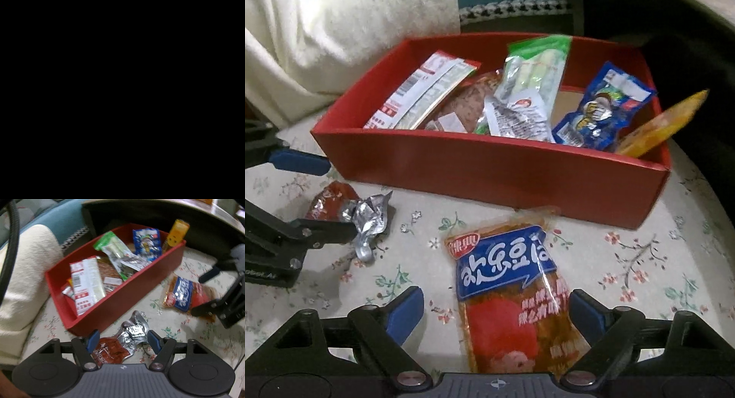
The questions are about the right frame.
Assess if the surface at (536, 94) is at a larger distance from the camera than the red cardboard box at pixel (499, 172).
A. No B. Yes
B.
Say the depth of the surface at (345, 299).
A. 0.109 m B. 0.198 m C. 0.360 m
B.
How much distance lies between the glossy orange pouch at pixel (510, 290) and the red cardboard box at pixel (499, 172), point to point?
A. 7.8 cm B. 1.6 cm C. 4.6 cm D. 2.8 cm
A.
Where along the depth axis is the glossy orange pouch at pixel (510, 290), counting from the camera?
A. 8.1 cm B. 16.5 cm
B.
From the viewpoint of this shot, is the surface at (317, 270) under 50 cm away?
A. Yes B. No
A.
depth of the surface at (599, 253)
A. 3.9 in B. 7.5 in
B.
